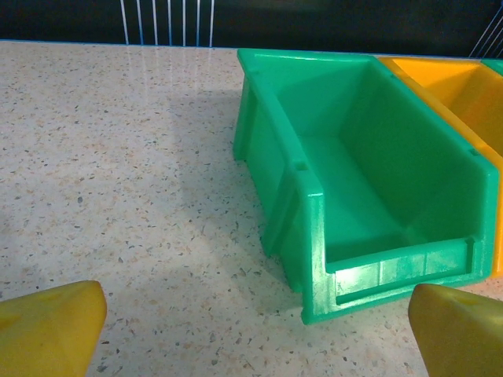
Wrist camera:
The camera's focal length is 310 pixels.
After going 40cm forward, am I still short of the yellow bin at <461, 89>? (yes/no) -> No.
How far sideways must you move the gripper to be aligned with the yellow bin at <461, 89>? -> Right 19.9cm.
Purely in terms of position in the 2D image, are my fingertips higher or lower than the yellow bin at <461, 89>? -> Lower.
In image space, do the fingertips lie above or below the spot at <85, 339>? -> Above.
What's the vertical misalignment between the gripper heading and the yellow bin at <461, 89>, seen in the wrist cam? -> Up 2.4cm.
